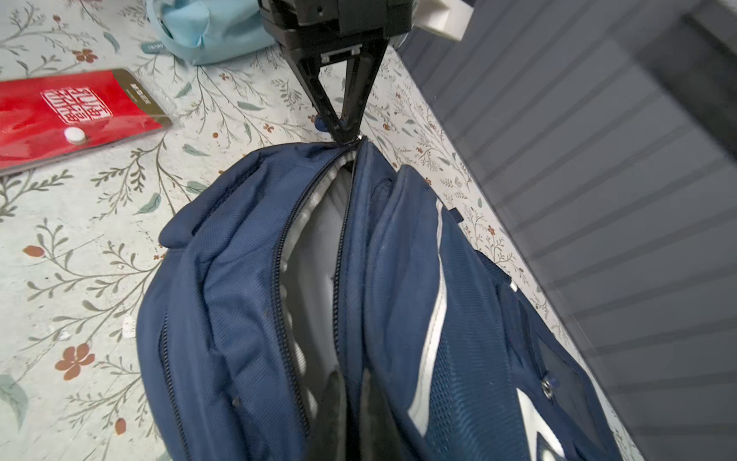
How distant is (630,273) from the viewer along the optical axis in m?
0.465

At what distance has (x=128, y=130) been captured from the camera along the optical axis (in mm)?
254

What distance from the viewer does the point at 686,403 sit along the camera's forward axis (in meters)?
0.435

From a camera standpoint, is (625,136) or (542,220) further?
(542,220)

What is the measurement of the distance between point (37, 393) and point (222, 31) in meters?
0.343

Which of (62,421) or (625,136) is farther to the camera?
(625,136)

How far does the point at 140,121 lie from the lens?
0.259 metres

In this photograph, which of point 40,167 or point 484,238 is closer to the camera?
point 40,167

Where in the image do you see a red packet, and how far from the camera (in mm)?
(38,114), 217 mm

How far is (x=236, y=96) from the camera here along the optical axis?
0.358 meters

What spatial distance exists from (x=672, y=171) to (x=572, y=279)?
200 millimetres

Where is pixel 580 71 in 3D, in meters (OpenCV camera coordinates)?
(0.346, -0.244, 0.482)

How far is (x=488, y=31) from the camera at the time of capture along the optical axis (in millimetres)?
588

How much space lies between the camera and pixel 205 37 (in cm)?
31.3

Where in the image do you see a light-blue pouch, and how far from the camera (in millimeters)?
(208, 26), 307 millimeters

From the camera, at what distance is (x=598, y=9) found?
45.6 centimetres

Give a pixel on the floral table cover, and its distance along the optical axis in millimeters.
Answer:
[70,284], 191 millimeters

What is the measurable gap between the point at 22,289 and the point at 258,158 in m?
0.167

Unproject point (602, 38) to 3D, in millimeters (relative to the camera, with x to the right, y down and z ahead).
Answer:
(361, -279, 457)

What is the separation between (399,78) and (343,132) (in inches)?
19.76
